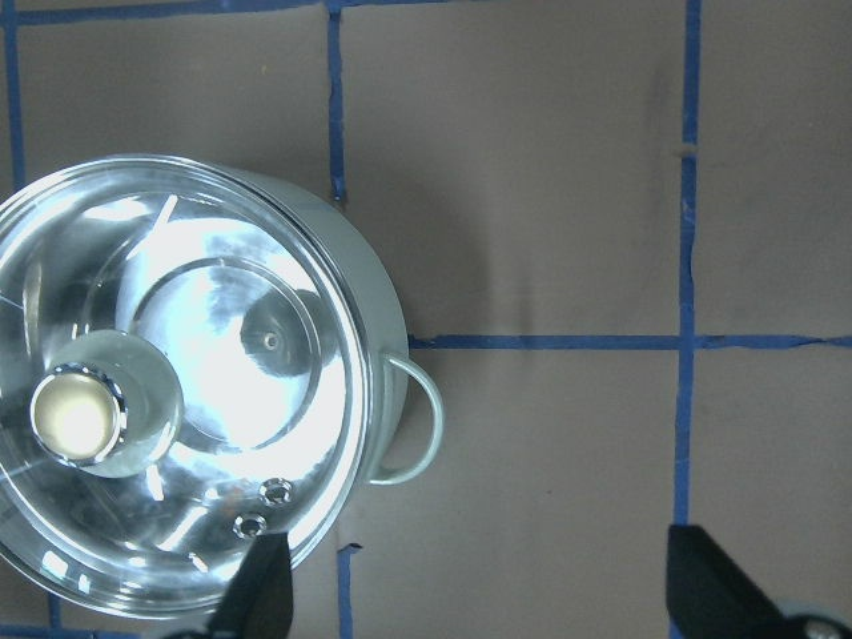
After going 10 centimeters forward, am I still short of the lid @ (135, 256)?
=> Yes.
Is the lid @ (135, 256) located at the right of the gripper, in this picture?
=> No.
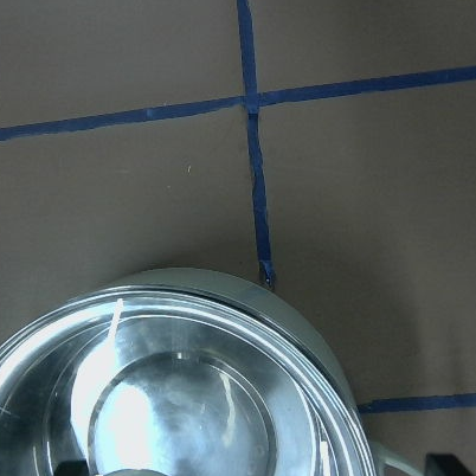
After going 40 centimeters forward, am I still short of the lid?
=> No.
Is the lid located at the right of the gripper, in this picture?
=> No.
